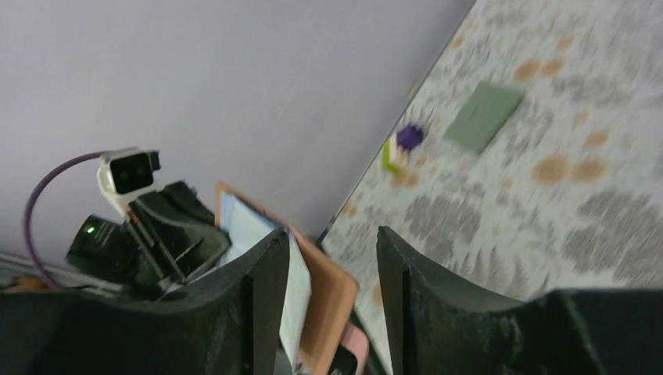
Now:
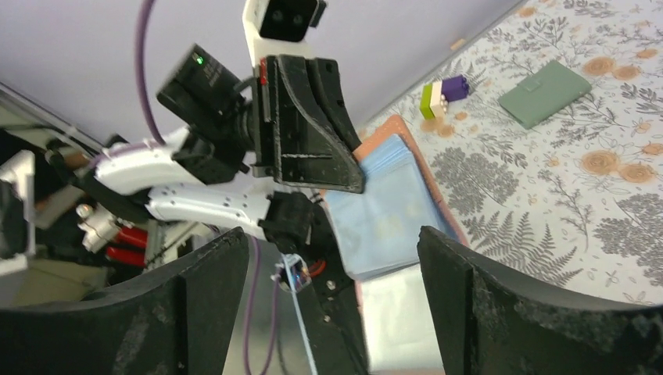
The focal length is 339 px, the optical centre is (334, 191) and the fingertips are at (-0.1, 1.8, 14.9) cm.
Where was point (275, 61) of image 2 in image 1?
[135, 203]
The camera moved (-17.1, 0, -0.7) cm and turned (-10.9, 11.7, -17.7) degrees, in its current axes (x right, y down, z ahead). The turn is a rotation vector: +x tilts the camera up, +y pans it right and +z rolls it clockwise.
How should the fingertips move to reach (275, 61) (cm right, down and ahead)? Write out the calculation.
Match in image 1: (135, 203)
Lens distortion: small
Without the rotation = (135, 203) rotated by (10.9, -11.7, 17.7) degrees = (38, 50)
Parallax in x = 38 − 275 = -237 px
Pixels from centre = 38 − 334 = -296 px
Depth = (focal length × move right − pixels from centre × move ahead) / parallax = (339 × (-17.1) − (-296) × (-0.7)) / (-237) = (-5796.9 − 207.2) / (-237) = -6004.1 / (-237) = 25.3 cm
Right of the camera = (x − centre x) × depth / focal length = (275 − 334) × 25.3 / 339 = -4.4 cm
Down from the camera = (y − centre y) × depth / focal length = (61 − 191) × 25.3 / 339 = -9.7 cm
From the fingertips = (right, down, depth) − fingertips = (-4.4, -9.7, 25.3) − (-0.1, 1.8, 14.9) = (-4.3, -11.5, 10.4) cm
Between the fingers? no
